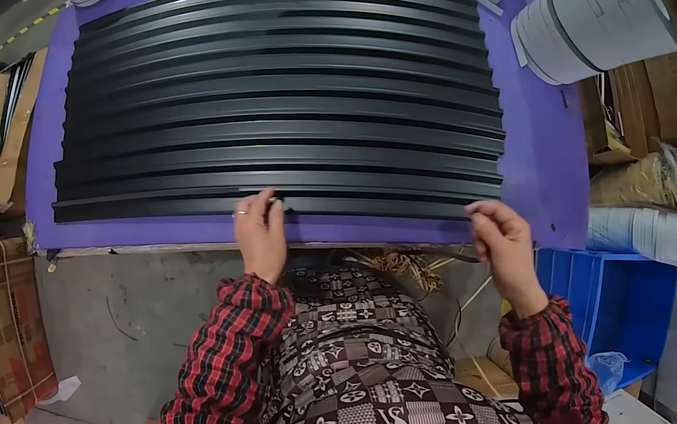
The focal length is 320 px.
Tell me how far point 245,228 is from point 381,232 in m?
0.225

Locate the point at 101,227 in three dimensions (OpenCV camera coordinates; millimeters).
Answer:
(-434, 10, 476)

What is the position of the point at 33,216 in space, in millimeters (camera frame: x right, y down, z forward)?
(-616, -28, 438)

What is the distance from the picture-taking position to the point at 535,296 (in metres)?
0.286

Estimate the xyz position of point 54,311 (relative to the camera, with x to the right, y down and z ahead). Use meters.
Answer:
(-1.444, 0.429, 1.102)

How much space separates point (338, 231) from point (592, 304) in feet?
3.360

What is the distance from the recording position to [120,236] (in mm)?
483

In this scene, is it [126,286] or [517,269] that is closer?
[517,269]

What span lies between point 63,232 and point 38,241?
8.3cm

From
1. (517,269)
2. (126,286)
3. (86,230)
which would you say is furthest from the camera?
(126,286)

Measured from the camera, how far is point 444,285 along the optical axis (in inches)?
49.03

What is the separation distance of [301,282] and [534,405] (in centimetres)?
56.0

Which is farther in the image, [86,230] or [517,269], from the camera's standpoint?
[86,230]

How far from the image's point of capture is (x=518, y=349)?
0.958 ft

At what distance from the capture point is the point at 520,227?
302mm

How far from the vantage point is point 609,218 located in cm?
101.7

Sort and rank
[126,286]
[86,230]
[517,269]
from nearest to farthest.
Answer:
[517,269]
[86,230]
[126,286]

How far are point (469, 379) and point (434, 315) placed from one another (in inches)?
11.96

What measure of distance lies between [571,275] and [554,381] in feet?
3.363

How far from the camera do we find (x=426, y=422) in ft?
0.611

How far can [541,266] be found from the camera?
121.3cm

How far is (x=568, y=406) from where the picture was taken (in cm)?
23.5
